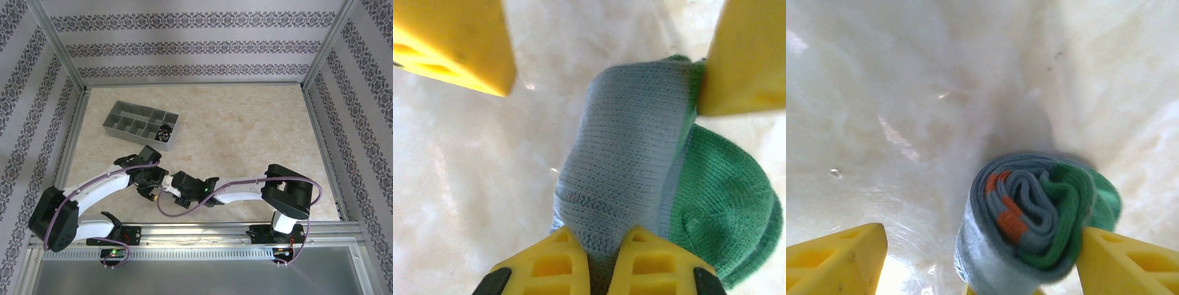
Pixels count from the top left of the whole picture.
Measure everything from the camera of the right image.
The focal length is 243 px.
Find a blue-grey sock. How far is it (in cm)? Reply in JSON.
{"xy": [1025, 215], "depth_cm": 10.0}
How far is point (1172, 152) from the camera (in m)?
0.16
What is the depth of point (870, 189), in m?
0.12
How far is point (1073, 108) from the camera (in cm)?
11.6
